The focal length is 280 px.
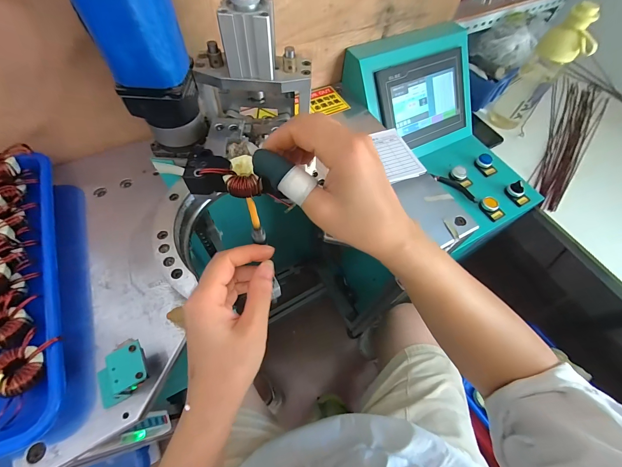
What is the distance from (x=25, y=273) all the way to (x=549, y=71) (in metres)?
0.901

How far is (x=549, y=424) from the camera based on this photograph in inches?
7.96

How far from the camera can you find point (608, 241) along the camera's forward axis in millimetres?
917

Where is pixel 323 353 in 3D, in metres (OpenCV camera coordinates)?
(0.051, 0.493, 1.147)

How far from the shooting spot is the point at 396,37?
512 mm

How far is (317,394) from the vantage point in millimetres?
1156

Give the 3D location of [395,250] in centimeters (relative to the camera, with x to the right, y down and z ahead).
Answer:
(6.3, 1.3, 20.9)

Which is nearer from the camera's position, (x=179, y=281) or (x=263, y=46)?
(x=263, y=46)

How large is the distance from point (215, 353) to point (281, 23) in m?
0.434

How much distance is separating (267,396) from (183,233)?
0.753 meters

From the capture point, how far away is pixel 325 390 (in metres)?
1.166

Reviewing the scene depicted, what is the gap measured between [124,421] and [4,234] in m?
0.228

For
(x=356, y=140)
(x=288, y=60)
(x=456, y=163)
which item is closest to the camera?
(x=356, y=140)

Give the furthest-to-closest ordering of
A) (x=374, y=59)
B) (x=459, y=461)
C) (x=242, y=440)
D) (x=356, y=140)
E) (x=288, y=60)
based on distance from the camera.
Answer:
(x=374, y=59) → (x=242, y=440) → (x=459, y=461) → (x=288, y=60) → (x=356, y=140)

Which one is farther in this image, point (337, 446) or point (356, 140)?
point (337, 446)

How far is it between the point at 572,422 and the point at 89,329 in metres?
0.440

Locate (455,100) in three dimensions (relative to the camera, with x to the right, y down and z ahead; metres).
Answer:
(0.293, -0.268, 0.567)

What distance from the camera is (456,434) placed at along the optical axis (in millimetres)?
418

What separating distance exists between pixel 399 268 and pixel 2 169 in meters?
0.452

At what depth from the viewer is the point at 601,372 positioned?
3.086 feet

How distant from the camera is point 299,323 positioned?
1141 mm

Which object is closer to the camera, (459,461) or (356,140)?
(356,140)

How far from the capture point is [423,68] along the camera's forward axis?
518mm
